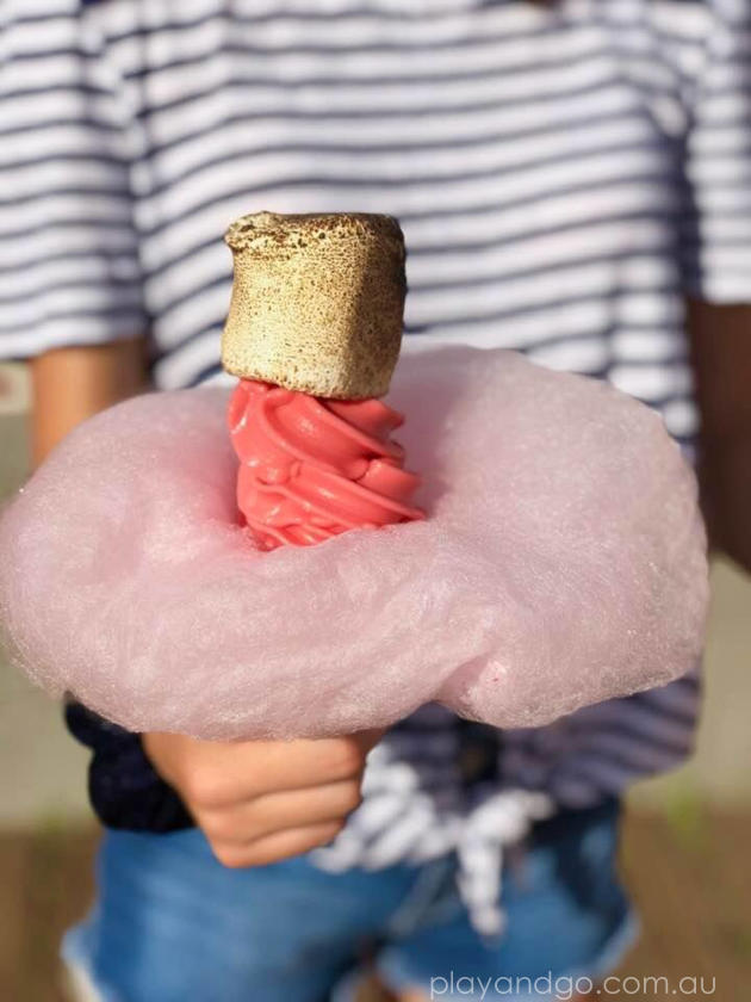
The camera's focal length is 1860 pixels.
The toasted marshmallow is roughly 46 mm across.
Judging by eye, the soft serve swirl seen at [316, 465] is 480 mm from the camera.
The distance separating the soft serve swirl seen at [316, 465] and the toasted marshmallow seen at [317, 303] is roughly 43 mm.
